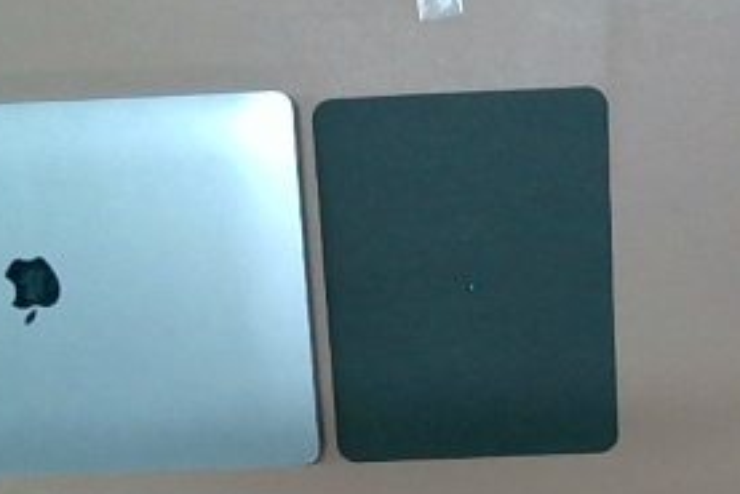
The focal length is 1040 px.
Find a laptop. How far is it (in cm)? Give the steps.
Pixel: (49, 284)
Edge pixels: (26, 105), (43, 470)
Size in the image = sqrt((43 - 26)^2 + (470 - 105)^2) = 365 px
Physical size: about 21.0 cm
Distance from the camera = focal length * physical size / size in the image = 1040 * 21.0 / 365 = 59.8 cm
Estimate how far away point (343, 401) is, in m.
0.601
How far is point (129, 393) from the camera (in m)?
0.597
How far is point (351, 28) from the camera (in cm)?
56.4
